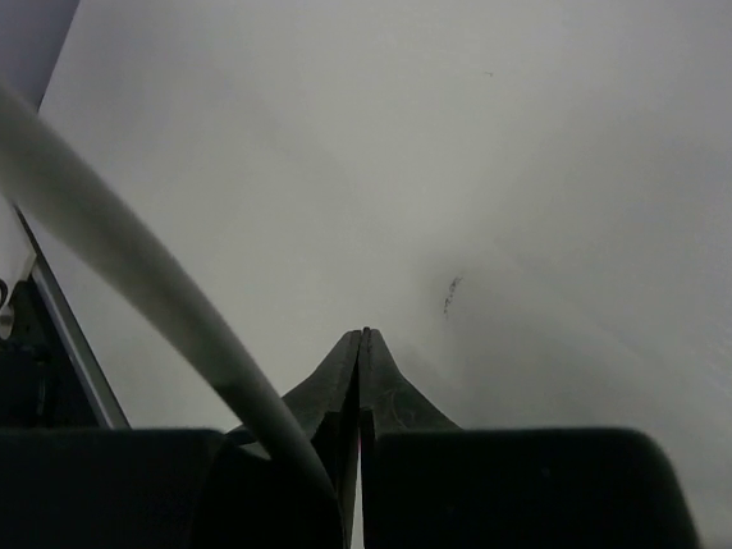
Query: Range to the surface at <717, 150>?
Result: around 13.4 cm
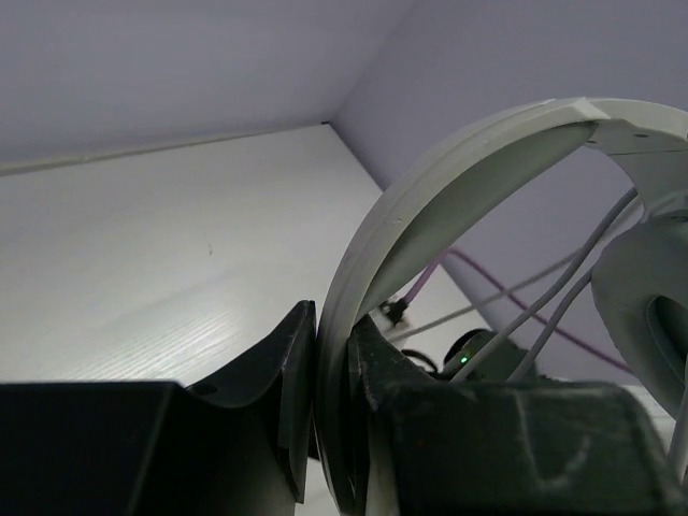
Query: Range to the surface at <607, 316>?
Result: around 17.8 cm
